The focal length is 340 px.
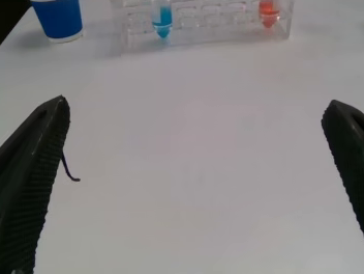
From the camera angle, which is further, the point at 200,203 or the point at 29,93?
the point at 29,93

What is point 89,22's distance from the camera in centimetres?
54.5

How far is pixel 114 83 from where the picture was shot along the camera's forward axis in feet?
1.333

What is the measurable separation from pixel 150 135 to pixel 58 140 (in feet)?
0.753

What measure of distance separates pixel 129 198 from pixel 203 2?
0.279 metres

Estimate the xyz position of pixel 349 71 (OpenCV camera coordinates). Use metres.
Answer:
(0.197, -0.078, 0.398)

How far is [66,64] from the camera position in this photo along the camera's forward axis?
44.8cm

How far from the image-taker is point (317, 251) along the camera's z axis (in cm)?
23.9

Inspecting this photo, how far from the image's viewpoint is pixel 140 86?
399 millimetres

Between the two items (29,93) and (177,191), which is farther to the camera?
(29,93)

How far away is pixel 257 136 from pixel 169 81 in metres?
0.135

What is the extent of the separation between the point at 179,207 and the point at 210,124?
0.342 feet

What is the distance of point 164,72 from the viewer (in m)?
0.420

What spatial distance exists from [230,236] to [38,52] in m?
0.390

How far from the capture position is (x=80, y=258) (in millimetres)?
243

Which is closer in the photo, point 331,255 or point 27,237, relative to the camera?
point 27,237

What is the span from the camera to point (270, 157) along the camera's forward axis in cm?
30.5

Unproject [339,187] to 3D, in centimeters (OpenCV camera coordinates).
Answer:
(12.7, 4.0, 27.8)

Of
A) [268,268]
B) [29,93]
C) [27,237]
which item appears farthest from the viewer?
[29,93]

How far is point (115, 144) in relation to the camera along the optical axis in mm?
328

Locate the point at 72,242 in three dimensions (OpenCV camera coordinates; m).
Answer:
(-0.083, 0.079, 0.253)

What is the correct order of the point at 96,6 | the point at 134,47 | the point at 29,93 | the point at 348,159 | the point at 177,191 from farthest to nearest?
the point at 96,6, the point at 134,47, the point at 29,93, the point at 177,191, the point at 348,159

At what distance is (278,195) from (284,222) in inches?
0.97
